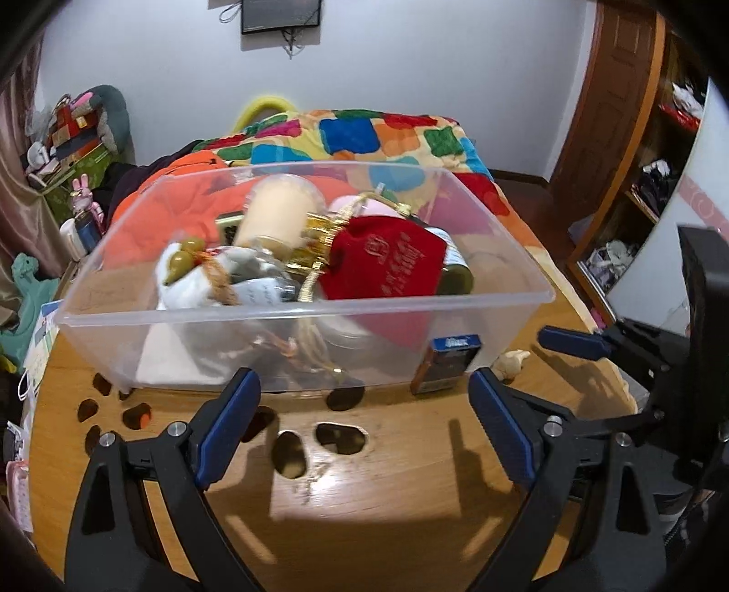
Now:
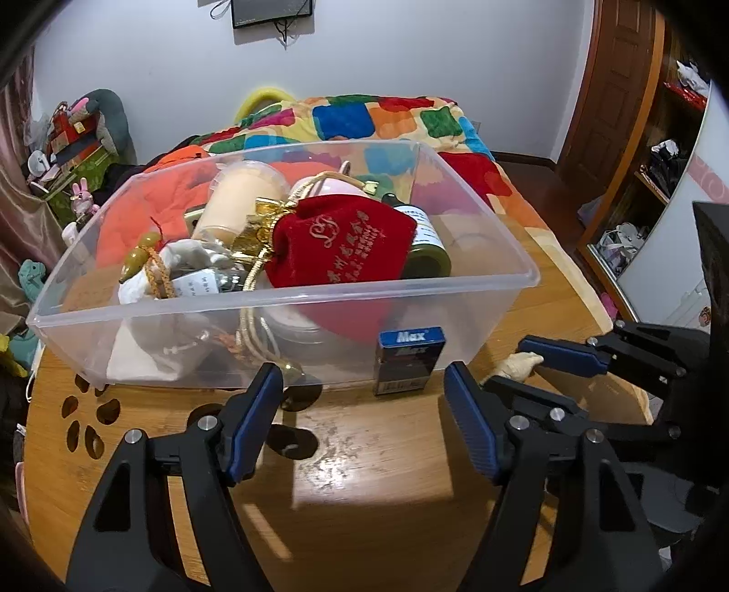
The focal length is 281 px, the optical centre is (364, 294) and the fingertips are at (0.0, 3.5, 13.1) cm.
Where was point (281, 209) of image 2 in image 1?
[332, 225]
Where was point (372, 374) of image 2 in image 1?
[411, 376]
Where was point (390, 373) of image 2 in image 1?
[433, 374]
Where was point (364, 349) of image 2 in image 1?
[406, 354]
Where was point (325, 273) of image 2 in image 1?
[379, 286]
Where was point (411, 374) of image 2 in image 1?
[448, 374]
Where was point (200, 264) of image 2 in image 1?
[249, 271]
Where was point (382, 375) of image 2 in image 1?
[426, 375]
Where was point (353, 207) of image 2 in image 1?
[397, 229]
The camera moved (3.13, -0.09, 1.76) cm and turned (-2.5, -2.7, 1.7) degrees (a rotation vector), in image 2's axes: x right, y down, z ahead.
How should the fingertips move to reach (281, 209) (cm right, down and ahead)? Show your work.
Same point in image 1: (332, 225)
Lens distortion: too large to triangulate
Estimated depth ~ 13.7 cm
Right of the camera ~ -4.4 cm
Down from the camera ~ -4.4 cm
From the fingertips = (right, down, depth) - fingertips = (-4.4, -4.4, 13.7) - (0.0, 3.5, 13.1) = (-4.4, -7.9, 0.6) cm
Between the fingers? no
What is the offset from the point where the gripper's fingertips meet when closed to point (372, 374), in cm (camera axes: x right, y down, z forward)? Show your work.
Same point in image 1: (411, 376)
Lens distortion: small
With the camera's turn undone = (411, 376) rotated by (2.5, 2.7, -1.7) degrees = (426, 362)
Parallax in x = 426 - 372 = 54 px
Pixels from centre = 426 - 364 = 62 px
Depth = (focal length * move right - pixels from centre * move ahead) / parallax = (281 * 3.13 - 62 * 1.76) / 54 = (879.53 - 109.12) / 54 = 770.41 / 54 = 14.3 cm
Right of the camera = (x - centre x) * depth / focal length = (372 - 364) * 14.3 / 281 = 0.4 cm
Down from the camera = (y - centre y) * depth / focal length = (374 - 294) * 14.3 / 281 = 4.1 cm
From the fingertips = (right, down, depth) - fingertips = (0.4, 4.1, 14.3) - (0.0, 3.5, 13.1) = (0.4, 0.6, 1.2) cm
Between the fingers? maybe
